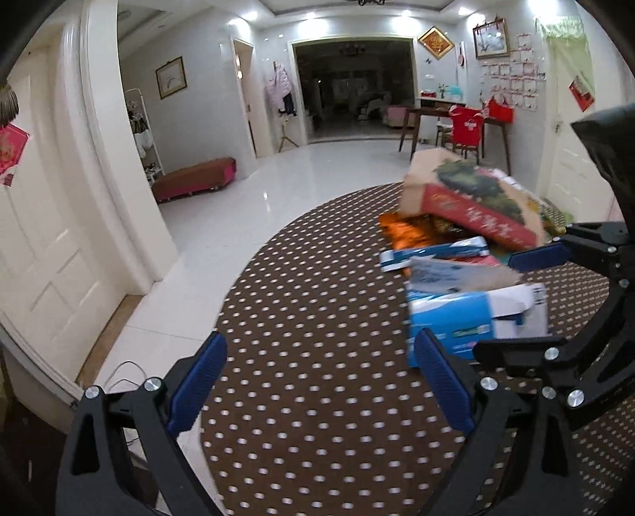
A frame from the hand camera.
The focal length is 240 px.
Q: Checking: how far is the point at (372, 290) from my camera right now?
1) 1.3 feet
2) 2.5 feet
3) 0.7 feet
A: 3
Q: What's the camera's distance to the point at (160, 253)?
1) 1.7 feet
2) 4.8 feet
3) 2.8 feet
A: 2
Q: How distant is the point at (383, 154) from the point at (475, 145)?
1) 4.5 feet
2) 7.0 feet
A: 1
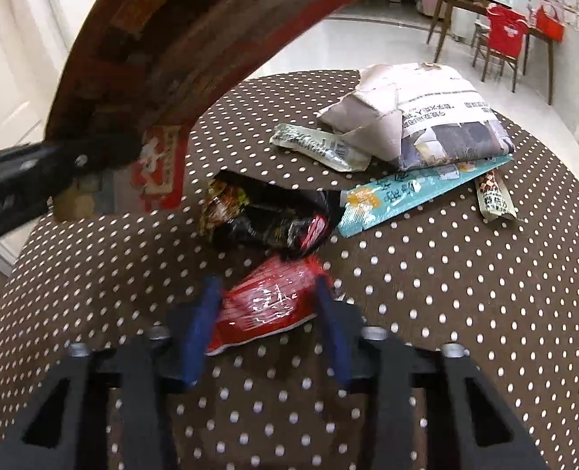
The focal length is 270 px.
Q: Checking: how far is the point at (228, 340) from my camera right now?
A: 0.4 feet
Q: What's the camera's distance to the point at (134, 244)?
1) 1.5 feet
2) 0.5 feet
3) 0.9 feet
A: 2
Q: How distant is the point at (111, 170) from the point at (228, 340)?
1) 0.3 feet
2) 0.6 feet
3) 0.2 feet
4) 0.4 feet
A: 1
